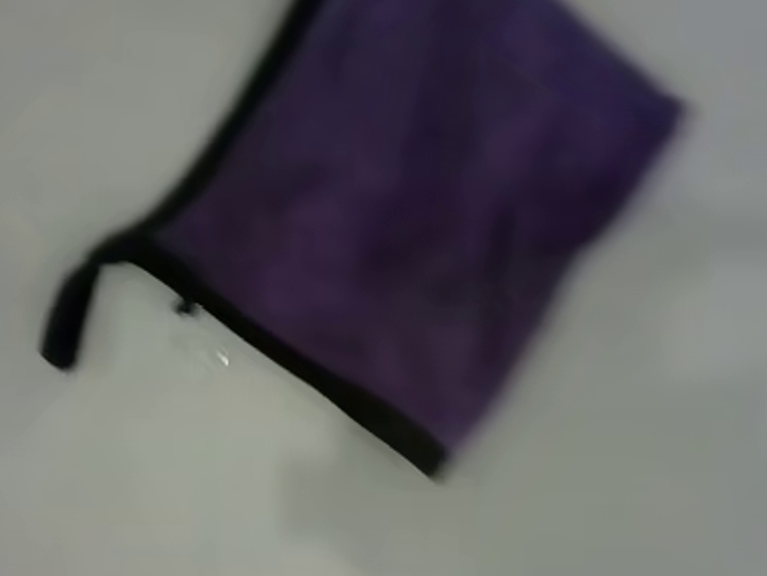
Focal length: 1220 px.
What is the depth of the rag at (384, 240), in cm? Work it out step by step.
Physical size ≈ 10.7 cm
Edges: (226, 121), (526, 347)
Size in the image = √((526 - 226)² + (347 - 121)²) = 376 px
Distance = focal length × physical size / size in the image = 1220 × 10.7 / 376 = 34.7 cm
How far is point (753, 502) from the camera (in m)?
0.358
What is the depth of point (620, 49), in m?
0.349
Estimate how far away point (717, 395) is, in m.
0.356
